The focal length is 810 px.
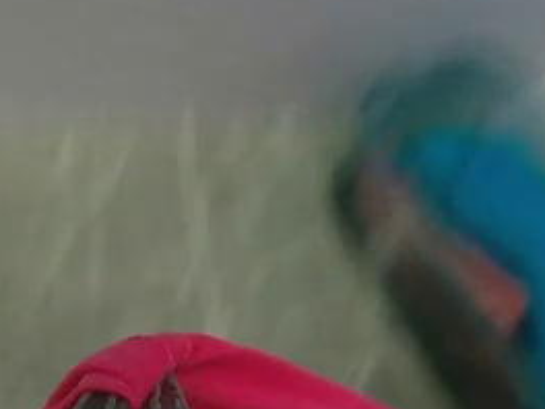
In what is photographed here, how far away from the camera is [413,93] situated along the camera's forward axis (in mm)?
601

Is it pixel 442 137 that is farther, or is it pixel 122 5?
pixel 442 137

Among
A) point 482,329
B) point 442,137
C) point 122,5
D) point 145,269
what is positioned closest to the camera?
point 122,5

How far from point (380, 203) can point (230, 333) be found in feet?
0.468

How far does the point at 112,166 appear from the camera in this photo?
503mm

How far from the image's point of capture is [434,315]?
0.562 m

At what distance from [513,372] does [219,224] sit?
0.683 feet

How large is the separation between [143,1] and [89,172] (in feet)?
0.354

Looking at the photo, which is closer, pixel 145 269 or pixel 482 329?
pixel 145 269

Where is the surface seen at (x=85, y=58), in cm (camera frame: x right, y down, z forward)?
(-10.9, -8.4, 47.0)

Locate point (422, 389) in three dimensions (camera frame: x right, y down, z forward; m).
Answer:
(0.102, 0.128, 0.563)

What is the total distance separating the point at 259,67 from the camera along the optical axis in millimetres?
558

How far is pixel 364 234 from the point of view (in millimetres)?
586

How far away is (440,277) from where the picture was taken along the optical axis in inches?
21.08

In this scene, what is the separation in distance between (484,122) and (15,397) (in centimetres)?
41.2

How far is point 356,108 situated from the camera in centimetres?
67.3

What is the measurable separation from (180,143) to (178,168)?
0.072ft

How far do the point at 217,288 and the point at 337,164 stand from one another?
177 mm

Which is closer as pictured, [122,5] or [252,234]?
[122,5]

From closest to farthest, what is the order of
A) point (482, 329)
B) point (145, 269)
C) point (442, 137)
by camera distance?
point (145, 269) → point (482, 329) → point (442, 137)

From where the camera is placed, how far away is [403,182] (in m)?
0.530

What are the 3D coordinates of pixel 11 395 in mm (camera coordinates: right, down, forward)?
(-130, 95, 386)

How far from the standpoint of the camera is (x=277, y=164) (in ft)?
1.949
